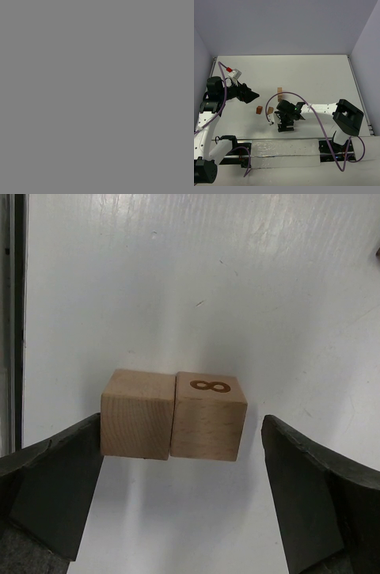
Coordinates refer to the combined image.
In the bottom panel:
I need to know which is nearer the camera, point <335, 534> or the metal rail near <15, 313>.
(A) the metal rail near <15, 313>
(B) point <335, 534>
B
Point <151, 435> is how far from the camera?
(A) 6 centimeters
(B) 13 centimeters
B
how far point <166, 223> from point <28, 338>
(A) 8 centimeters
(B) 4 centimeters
A
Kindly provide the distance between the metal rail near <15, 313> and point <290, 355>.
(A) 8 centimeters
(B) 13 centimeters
B
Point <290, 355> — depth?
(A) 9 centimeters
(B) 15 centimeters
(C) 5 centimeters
B
